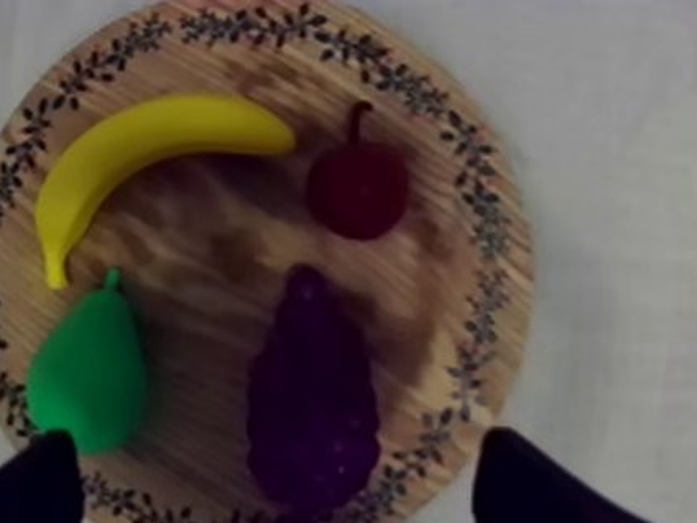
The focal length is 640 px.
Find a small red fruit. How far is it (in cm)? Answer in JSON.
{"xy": [359, 180], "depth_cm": 27.1}
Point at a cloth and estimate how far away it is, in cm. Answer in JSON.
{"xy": [673, 395], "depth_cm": 31.6}
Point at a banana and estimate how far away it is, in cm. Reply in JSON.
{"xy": [178, 125], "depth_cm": 28.3}
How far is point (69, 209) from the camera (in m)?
0.296
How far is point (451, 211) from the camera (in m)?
0.305
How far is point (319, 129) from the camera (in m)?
0.307
